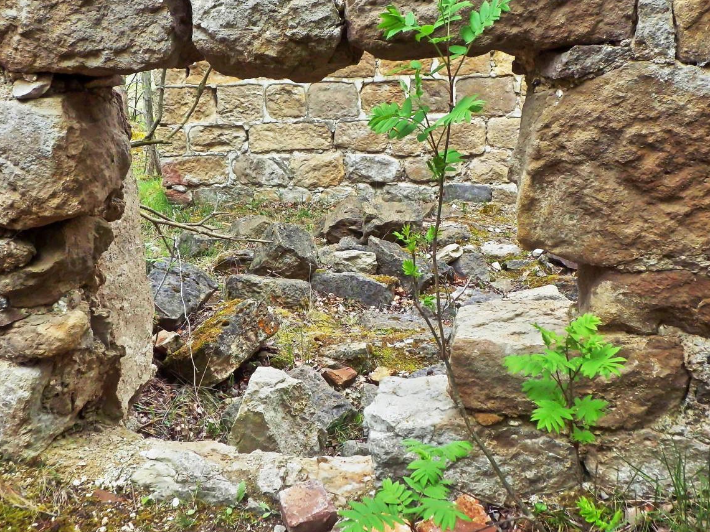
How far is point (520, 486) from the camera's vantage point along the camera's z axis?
1916 millimetres

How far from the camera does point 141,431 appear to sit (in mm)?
2900

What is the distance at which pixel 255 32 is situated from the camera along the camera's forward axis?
1.79 meters

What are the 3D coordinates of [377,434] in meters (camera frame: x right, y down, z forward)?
(0.07, 0.49, 1.95)

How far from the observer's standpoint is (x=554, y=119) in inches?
69.1

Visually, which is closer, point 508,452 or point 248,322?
point 508,452

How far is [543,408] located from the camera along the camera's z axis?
1.44 meters

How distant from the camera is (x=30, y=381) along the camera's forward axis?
2066 mm

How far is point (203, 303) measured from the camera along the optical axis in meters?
4.00

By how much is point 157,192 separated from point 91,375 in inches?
164

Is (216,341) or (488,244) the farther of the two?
(488,244)

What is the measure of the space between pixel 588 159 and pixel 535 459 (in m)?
0.85

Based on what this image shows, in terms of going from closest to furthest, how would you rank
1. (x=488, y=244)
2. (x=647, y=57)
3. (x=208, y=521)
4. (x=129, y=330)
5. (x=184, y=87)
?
(x=647, y=57) → (x=208, y=521) → (x=129, y=330) → (x=488, y=244) → (x=184, y=87)

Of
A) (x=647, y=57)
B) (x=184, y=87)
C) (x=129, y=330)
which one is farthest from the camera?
(x=184, y=87)

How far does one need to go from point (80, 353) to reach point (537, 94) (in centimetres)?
171

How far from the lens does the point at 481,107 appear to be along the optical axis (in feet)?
4.59

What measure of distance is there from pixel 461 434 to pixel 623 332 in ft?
1.75

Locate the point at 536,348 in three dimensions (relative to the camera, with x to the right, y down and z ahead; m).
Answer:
(0.50, 0.23, 1.84)

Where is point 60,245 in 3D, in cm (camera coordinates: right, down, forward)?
(-94, -7, 210)

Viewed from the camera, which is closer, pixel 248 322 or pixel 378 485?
pixel 378 485

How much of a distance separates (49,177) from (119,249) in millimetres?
861

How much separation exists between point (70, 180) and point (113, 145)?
0.34 m

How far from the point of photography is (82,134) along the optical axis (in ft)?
6.48
